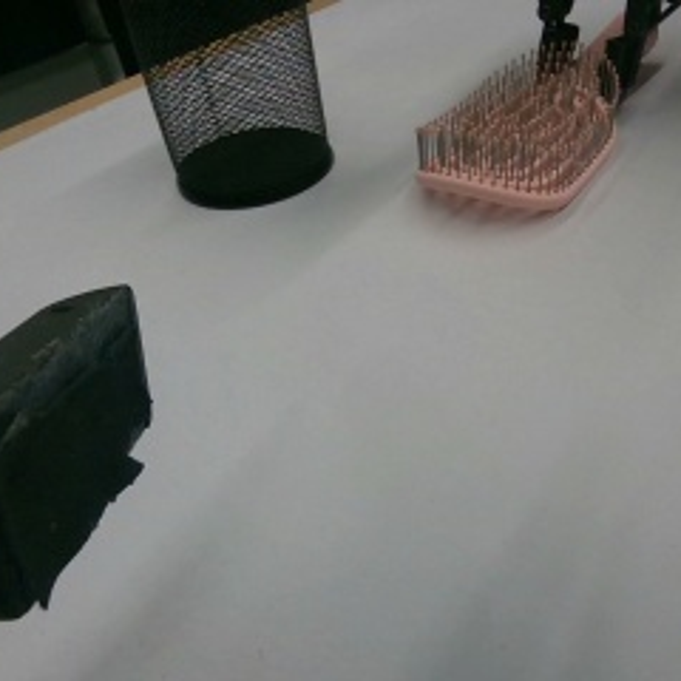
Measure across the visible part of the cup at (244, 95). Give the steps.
Actual size ≈ 7.6 cm
Edge pixels: (155, 109), (318, 84)
Size in the image = sqrt((318 - 155)^2 + (109 - 84)^2) = 165 px
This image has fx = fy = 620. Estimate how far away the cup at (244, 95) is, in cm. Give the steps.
Distance from the camera = focal length * actual size / size in the image = 620 * 7.6 / 165 = 28.6 cm
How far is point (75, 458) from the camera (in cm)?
7.6
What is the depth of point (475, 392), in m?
0.193
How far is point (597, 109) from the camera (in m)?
0.299
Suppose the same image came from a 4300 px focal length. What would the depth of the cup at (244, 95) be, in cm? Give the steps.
Distance from the camera = focal length * actual size / size in the image = 4300 * 7.6 / 165 = 198.1 cm
